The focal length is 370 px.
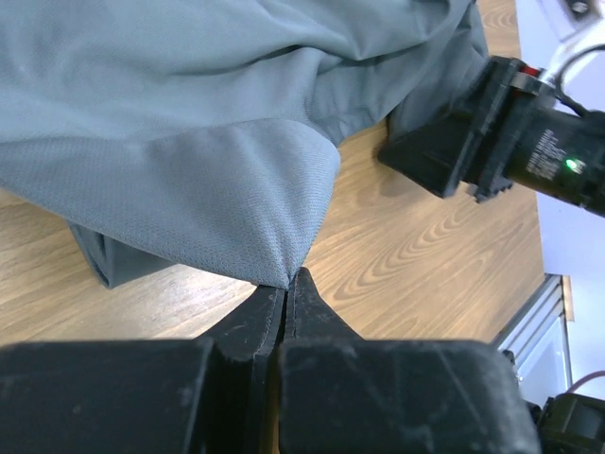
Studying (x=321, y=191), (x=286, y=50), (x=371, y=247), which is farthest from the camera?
(x=371, y=247)

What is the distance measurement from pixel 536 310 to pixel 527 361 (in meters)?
0.08

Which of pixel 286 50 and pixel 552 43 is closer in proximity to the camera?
pixel 286 50

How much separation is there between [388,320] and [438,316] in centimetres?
8.8

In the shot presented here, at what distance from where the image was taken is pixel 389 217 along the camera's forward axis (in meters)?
0.36

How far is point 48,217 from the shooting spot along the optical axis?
0.19m

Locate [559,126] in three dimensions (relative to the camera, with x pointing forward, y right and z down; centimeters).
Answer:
(24.2, 16.8, -7.0)

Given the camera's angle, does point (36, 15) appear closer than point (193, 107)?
Yes

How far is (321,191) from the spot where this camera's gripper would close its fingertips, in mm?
38

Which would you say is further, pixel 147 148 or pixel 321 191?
pixel 147 148

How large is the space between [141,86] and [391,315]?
0.944 feet

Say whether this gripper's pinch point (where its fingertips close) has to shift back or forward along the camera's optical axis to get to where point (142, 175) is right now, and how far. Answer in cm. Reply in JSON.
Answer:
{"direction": "forward", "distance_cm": 2.3}

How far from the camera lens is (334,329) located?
83 millimetres

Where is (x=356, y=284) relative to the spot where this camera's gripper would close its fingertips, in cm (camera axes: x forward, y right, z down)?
(18.1, 5.2, 3.0)

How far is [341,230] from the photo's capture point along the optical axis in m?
0.32

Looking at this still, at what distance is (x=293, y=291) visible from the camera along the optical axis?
11.1 centimetres

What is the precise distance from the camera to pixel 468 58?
31.1 centimetres

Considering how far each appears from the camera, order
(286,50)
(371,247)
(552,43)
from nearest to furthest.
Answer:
(286,50)
(371,247)
(552,43)

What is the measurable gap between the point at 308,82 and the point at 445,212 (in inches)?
9.43

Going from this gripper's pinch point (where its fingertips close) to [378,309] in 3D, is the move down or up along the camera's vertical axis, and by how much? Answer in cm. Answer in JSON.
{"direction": "down", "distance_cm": 5.7}

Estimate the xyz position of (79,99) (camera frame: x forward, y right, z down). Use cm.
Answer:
(18.9, -11.6, -6.8)

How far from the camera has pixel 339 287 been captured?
31.8cm

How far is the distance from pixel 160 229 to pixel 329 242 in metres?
0.18

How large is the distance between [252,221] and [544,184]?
0.725ft

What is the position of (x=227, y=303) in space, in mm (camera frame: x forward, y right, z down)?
(251, -53, 48)

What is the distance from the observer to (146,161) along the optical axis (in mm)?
182

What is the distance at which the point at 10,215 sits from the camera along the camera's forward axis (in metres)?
0.18
